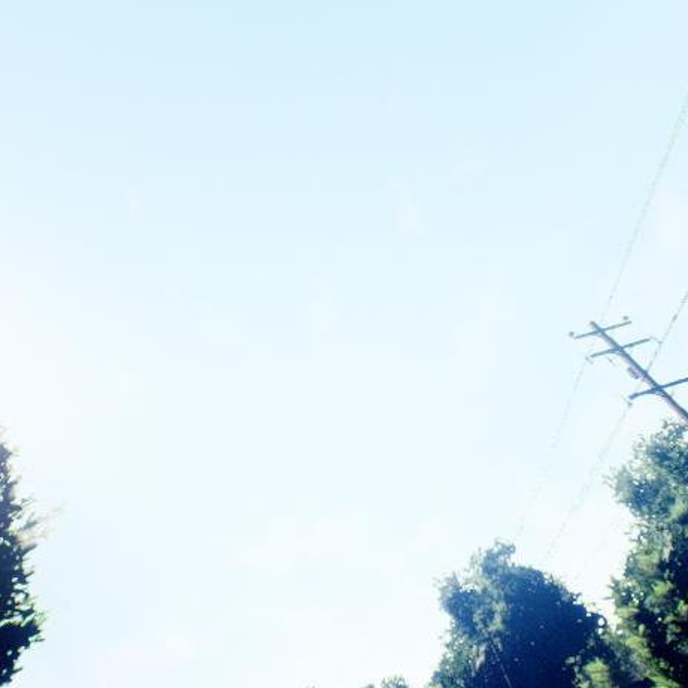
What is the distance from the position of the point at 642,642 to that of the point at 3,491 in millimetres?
45518

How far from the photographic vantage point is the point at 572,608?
56.7 metres

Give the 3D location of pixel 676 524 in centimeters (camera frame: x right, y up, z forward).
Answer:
(3516, -1925, 4778)

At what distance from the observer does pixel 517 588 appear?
51.4 meters

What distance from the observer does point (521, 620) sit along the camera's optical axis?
160 ft

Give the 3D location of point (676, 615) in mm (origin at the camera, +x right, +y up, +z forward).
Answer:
(27511, -22538, 36800)

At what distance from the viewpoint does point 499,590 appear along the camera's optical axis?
50.5 metres

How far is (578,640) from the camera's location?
180ft

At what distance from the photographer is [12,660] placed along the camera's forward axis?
7319mm

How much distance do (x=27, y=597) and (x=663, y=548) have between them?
201 ft

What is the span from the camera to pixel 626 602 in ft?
124

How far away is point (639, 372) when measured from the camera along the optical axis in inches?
529

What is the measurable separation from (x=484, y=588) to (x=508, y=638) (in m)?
9.69

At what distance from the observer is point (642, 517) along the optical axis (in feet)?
193

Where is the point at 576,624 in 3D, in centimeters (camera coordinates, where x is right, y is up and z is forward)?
(3012, -3637, 5778)

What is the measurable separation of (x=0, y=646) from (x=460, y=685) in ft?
173
